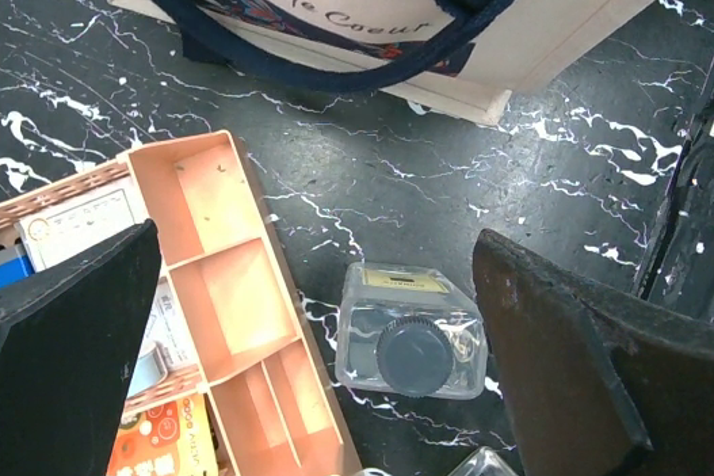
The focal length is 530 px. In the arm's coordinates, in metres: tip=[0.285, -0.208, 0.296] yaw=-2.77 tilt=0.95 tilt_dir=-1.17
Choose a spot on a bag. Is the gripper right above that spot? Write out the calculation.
Bag: at (279, 6)
Where the gripper would land: (334, 222)
Gap right in the image ~ -0.022 m
Gap up in the image ~ 0.106 m
Image right, in the arm's axes = (cos(yaw), sin(yaw)) = (cos(-2.77), sin(-2.77)) = (-0.932, -0.363)
Image up, in the arm's axes = (-sin(yaw), cos(yaw)) = (0.363, -0.932)
Move = gap right * image right + gap up * image up = -0.022 * (-0.932, -0.363) + 0.106 * (0.363, -0.932) = (0.059, -0.091) m
Target = tip + move = (0.285, -0.208) + (0.059, -0.091) = (0.344, -0.299) m
Distance to move = sqrt(0.059**2 + (-0.091)**2) = 0.108 m
Lined up (within 0.02 m)? 0.108 >= 0.02, so no
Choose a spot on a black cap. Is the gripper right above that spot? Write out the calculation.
Black cap: at (415, 351)
Where the gripper would land: (334, 222)
Gap right in the image ~ 0.042 m
Gap up in the image ~ -0.056 m
Image right, in the arm's axes = (cos(yaw), sin(yaw)) = (cos(-2.77), sin(-2.77)) = (-0.932, -0.363)
Image up, in the arm's axes = (-sin(yaw), cos(yaw)) = (0.363, -0.932)
Move = gap right * image right + gap up * image up = 0.042 * (-0.932, -0.363) + (-0.056) * (0.363, -0.932) = (-0.059, 0.037) m
Target = tip + move = (0.285, -0.208) + (-0.059, 0.037) = (0.226, -0.171) m
Distance to move = sqrt((-0.059)**2 + 0.037**2) = 0.070 m
Lined up (within 0.02 m)? 0.070 >= 0.02, so no
